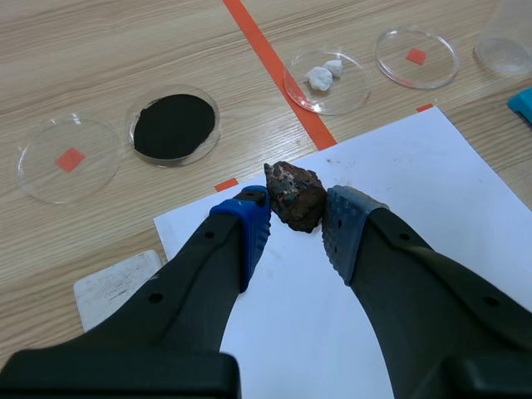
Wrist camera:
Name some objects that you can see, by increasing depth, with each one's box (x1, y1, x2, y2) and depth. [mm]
white paper sheet: [155, 108, 532, 399]; 234 mm
orange tape strip: [214, 178, 239, 192]; 286 mm
clear petri dish: [17, 113, 122, 204]; 293 mm
orange tape strip: [56, 147, 86, 173]; 293 mm
black powder: [134, 94, 215, 160]; 307 mm
clear petri dish: [126, 85, 220, 167]; 309 mm
orange tape strip: [224, 0, 337, 150]; 317 mm
white chunk: [305, 66, 332, 91]; 327 mm
clear petri dish: [283, 47, 371, 115]; 336 mm
clear plastic cup: [475, 0, 532, 74]; 336 mm
white chunk: [323, 59, 342, 78]; 337 mm
clear petri dish: [375, 27, 460, 89]; 363 mm
orange tape strip: [406, 47, 426, 66]; 365 mm

